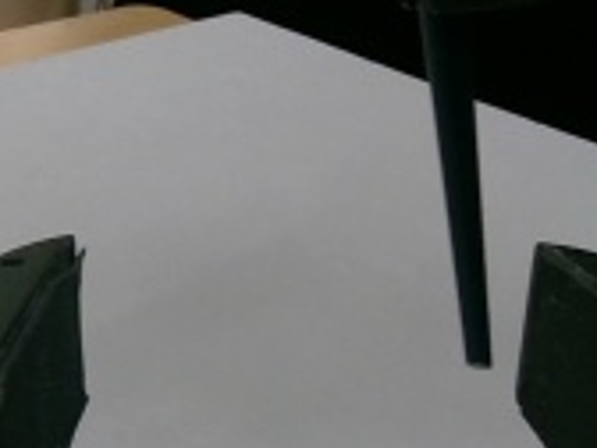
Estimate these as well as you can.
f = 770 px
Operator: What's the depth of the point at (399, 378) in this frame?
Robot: About 0.272 m from the camera.
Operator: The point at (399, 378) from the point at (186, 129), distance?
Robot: Around 0.202 m.
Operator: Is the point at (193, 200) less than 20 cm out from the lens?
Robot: No.
